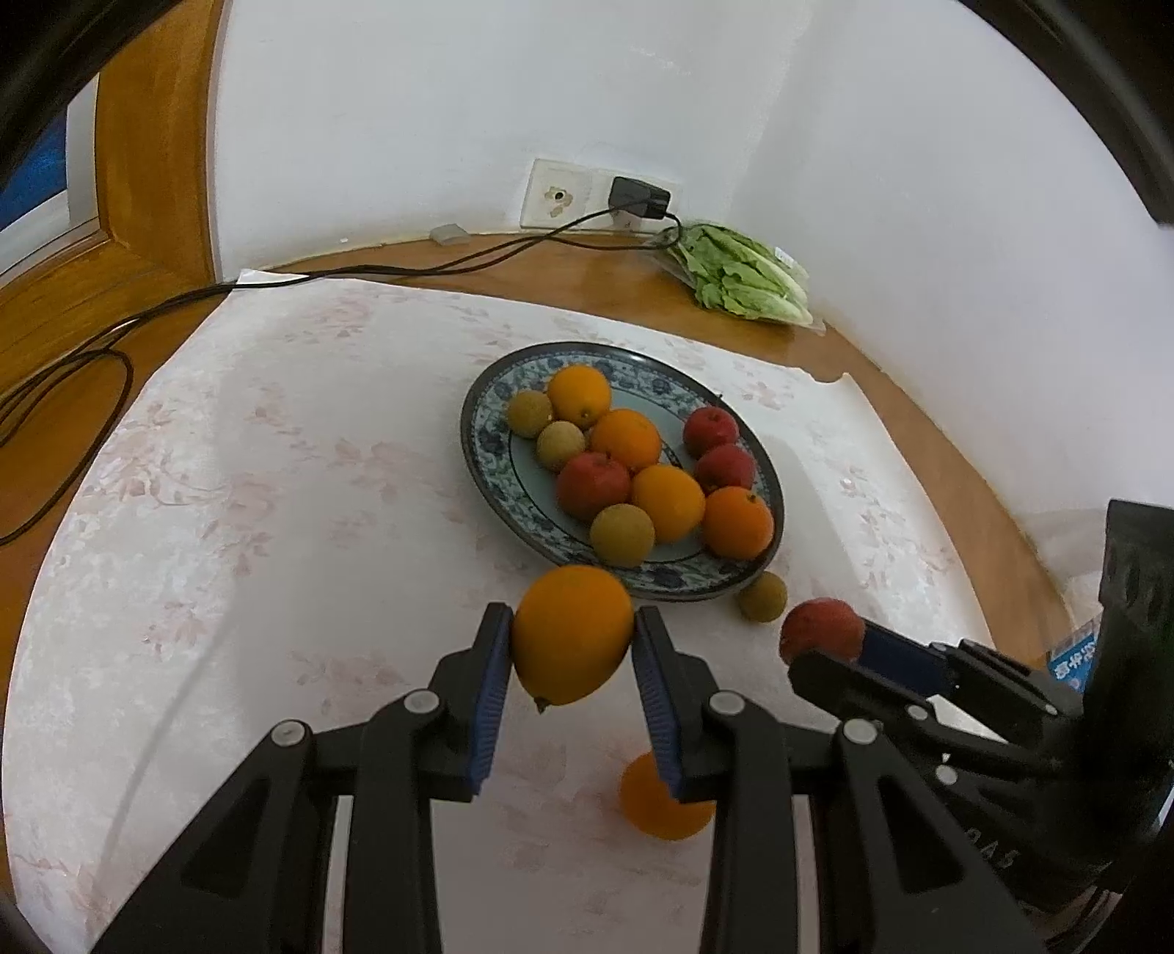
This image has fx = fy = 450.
Query: Moving the white floral cloth at pixel (279, 541) horizontally to reach the big round orange fruit at pixel (572, 621): right or left?
(A) right
(B) left
Result: A
Query: If the gripper picked up the white floral cloth at pixel (279, 541), would it bring it closer to the camera or farther from the camera to place it at the big round orange fruit at pixel (572, 621)?
(A) closer
(B) farther
Result: A
Query: From the camera's view, compared with the blue patterned plate at pixel (682, 571), is the white floral cloth at pixel (279, 541) right or left?
(A) left
(B) right
Result: A
Query: Based on the image, is the big round orange fruit at pixel (572, 621) more than 3 inches across?
(A) Yes
(B) No
Result: B
Query: The big round orange fruit at pixel (572, 621) is the goal; which way does the blue patterned plate at pixel (682, 571) move relative to the camera: farther or closer?
(A) closer
(B) farther
Result: A
